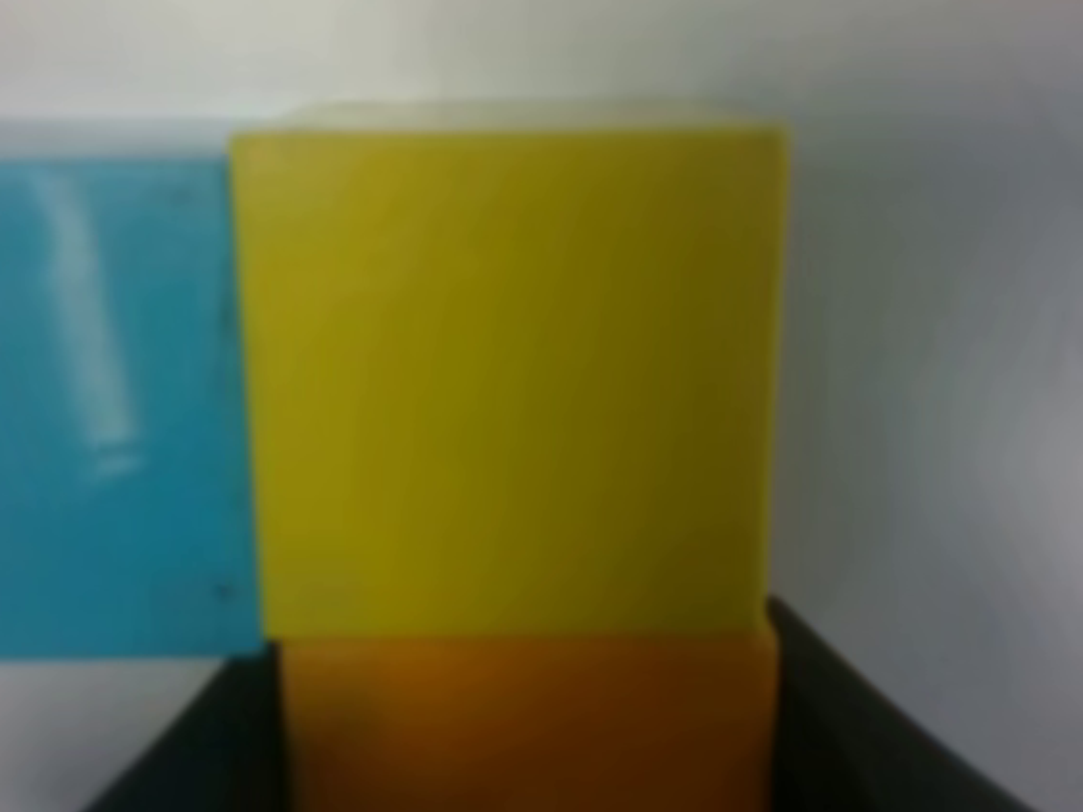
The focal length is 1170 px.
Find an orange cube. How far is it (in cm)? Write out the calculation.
Position in the image: (524, 734)
Endpoints: (287, 726), (772, 726)
Span in pixels = 772 − 287 = 485 px
Real span ≈ 4.2 cm
Depth = focal length × real span / span in pixels = 1170 × 4.2 / 485 = 10.1 cm
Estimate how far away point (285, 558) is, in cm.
9.8
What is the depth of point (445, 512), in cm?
9.6
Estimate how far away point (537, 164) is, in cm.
8.8
